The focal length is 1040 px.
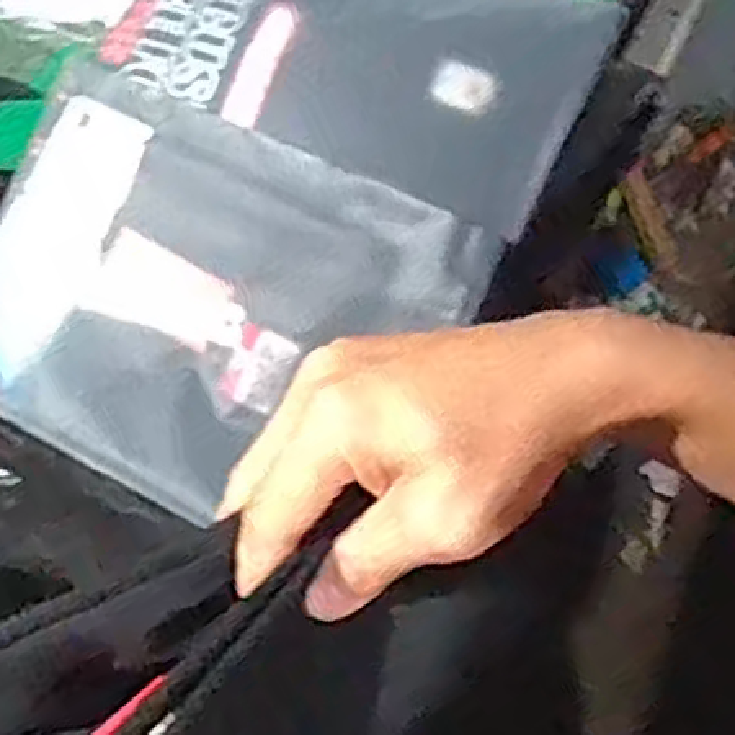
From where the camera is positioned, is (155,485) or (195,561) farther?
(155,485)

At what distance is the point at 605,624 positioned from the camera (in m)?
1.502

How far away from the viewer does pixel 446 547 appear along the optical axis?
1.060ft

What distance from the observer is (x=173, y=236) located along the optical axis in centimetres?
68.5

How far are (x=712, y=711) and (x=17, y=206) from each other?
1.172m

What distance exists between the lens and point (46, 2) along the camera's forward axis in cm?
90.8

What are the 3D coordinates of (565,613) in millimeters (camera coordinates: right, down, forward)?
(272, 337, 1509)

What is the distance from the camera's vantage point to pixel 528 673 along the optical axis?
1506 mm

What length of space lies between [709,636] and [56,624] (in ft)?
4.138

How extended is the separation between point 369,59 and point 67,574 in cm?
38.1

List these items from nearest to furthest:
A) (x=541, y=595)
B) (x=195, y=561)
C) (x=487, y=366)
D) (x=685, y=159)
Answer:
(x=487, y=366) < (x=195, y=561) < (x=541, y=595) < (x=685, y=159)

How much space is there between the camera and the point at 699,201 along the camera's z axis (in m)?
2.011

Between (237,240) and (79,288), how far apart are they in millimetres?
122

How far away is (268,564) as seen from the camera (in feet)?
1.111

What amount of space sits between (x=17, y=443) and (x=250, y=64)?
298 mm

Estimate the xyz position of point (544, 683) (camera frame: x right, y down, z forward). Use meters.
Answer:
(0.240, 0.430, 1.501)

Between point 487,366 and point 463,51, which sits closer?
point 487,366

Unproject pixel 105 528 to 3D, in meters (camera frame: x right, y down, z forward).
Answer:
(-0.160, 0.098, 0.636)

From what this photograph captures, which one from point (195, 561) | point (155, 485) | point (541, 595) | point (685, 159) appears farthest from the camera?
point (685, 159)

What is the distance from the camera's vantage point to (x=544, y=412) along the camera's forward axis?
324 mm

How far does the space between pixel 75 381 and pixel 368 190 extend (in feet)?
0.763

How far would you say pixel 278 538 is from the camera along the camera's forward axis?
33.4 cm
